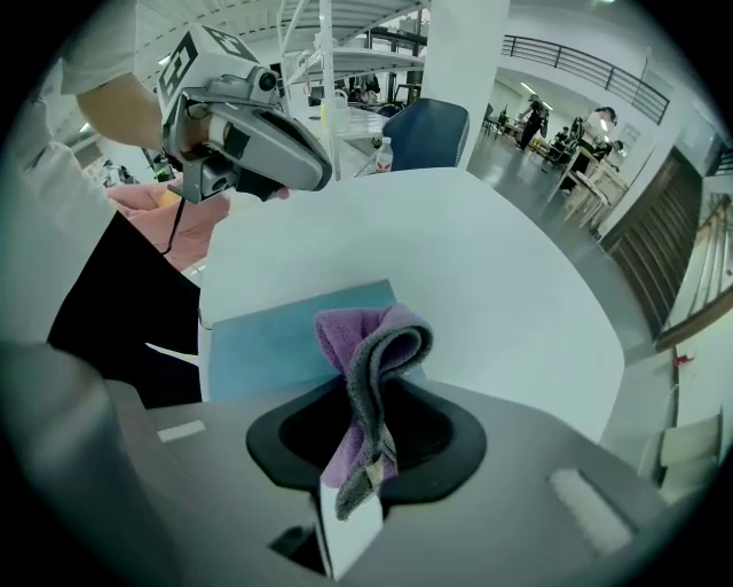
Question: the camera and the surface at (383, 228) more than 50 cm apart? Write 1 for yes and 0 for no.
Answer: 0

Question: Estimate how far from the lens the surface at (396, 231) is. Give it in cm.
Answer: Looks like 25.2 cm.

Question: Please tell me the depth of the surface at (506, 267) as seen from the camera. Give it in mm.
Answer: 221 mm, roughly.

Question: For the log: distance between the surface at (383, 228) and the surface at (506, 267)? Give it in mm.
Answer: Estimated: 201 mm.

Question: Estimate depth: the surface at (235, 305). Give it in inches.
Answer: It's 7.2 in away.

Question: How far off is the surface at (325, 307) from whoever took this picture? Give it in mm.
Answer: It's about 178 mm away.

